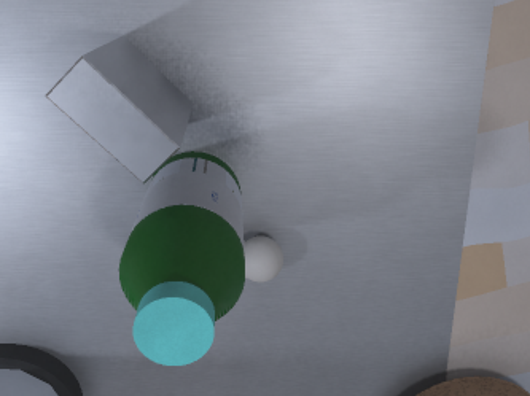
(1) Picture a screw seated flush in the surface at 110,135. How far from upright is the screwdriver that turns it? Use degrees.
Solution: 0
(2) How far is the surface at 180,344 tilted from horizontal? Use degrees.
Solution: 0
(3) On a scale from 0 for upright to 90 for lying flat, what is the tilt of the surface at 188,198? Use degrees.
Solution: 0
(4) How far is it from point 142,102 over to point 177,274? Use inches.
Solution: 3.1
